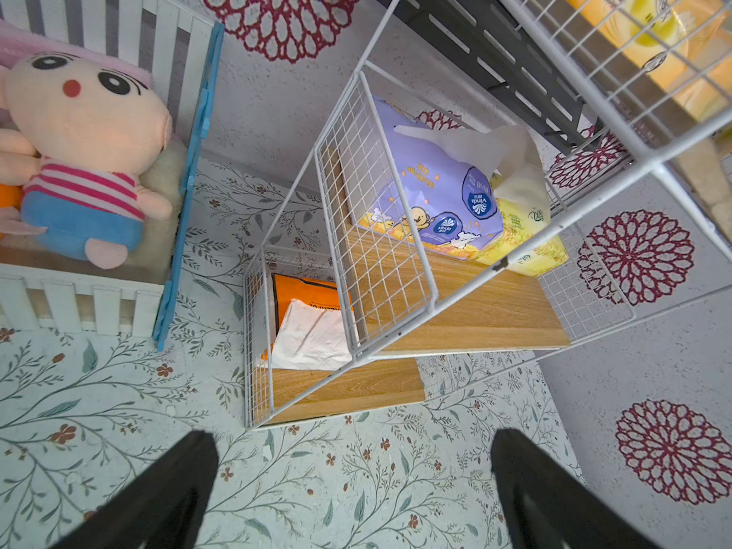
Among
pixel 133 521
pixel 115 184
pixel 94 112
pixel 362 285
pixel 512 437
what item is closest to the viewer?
pixel 133 521

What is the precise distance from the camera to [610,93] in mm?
102

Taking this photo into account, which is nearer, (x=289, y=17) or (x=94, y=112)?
(x=94, y=112)

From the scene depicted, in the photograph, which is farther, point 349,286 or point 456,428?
point 456,428

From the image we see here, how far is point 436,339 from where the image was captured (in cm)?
23.9

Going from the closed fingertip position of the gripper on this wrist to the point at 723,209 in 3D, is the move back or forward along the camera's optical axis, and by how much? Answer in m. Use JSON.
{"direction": "forward", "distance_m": 0.035}

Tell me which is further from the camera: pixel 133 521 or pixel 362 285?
pixel 362 285

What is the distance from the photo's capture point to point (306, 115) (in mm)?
519

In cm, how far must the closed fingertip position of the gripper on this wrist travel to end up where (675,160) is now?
13.0

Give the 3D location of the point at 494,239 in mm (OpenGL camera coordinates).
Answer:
(119, 31, -286)

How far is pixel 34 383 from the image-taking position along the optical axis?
0.914 ft

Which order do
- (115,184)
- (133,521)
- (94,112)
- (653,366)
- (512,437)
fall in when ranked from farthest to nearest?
(653,366) → (115,184) → (94,112) → (512,437) → (133,521)

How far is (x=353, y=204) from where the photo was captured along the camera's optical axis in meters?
0.244

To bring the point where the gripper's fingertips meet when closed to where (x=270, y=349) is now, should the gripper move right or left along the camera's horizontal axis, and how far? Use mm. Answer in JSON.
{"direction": "left", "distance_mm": 104}

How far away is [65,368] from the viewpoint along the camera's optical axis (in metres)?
0.296

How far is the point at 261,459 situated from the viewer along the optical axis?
1.165 feet

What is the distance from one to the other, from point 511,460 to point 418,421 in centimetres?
45.8

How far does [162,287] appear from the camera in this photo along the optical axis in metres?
0.285

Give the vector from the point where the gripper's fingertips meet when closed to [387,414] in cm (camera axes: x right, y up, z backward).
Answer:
(3.3, -15.2, -38.0)

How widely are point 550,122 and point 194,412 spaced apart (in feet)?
2.139

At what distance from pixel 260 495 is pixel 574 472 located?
71.1cm

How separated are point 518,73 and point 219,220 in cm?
46.3

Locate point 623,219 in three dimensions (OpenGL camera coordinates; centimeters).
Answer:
(61.4, 12.2, -73.9)

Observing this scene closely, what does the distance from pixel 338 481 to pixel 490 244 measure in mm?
328

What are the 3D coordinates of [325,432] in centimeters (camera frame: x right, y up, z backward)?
(-5.4, -19.7, -41.1)

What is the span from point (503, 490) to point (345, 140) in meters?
0.240

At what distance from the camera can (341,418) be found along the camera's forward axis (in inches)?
16.98
